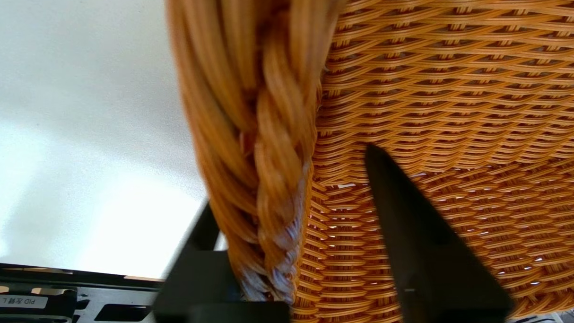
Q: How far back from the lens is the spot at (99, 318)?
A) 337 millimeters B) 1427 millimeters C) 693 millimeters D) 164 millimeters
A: A
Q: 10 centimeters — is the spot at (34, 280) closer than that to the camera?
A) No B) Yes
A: A
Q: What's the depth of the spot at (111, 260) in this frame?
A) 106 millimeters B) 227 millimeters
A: B
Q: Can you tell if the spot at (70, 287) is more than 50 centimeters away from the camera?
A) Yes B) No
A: B
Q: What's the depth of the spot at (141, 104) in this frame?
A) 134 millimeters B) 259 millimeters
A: A
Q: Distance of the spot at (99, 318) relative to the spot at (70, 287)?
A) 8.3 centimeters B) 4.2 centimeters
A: A
